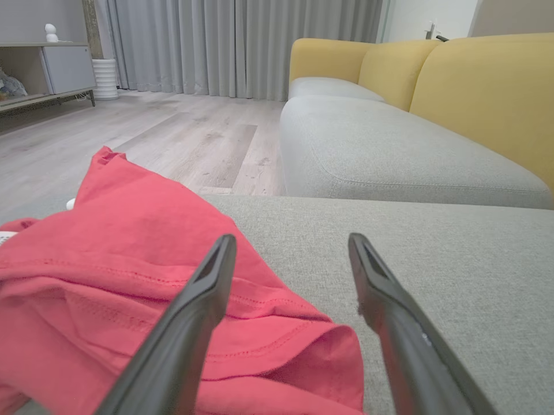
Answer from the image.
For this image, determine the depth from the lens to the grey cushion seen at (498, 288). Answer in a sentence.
The camera is separated from the grey cushion seen at (498, 288) by 8 in.
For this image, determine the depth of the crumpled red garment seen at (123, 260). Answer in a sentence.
The camera is separated from the crumpled red garment seen at (123, 260) by 6 in.
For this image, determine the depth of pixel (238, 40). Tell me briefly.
The camera is separated from pixel (238, 40) by 127 in.
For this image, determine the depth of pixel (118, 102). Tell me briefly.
The camera is separated from pixel (118, 102) by 108 in.
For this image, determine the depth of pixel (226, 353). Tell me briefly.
The camera is separated from pixel (226, 353) by 6 in.
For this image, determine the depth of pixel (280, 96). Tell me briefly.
The camera is separated from pixel (280, 96) by 137 in.
